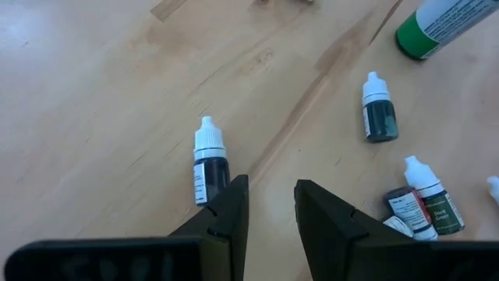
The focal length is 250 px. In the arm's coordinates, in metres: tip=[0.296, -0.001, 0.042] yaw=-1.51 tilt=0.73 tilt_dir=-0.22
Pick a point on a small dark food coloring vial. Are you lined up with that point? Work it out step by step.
Small dark food coloring vial: pixel (212, 176)
Going straight down, the gripper lands at: (252, 199)
Gap right in the picture ≈ -0.026 m
Gap up in the picture ≈ 0.009 m
Picture right, in the arm's axes = (cos(yaw), sin(yaw)) = (cos(-1.51), sin(-1.51)) = (0.061, -0.998)
Picture up, in the arm's axes = (-sin(yaw), cos(yaw)) = (0.998, 0.061)
Move = gap right × picture right + gap up × picture up = -0.026 × (0.061, -0.998) + 0.009 × (0.998, 0.061) = (0.007, 0.026) m
Target = tip + move = (0.296, -0.001) + (0.007, 0.026) = (0.303, 0.025) m
Length of the move = √(0.007² + 0.026²) = 0.027 m
Lined up (within 0.02 m)? 0.027 ≥ 0.02, so no
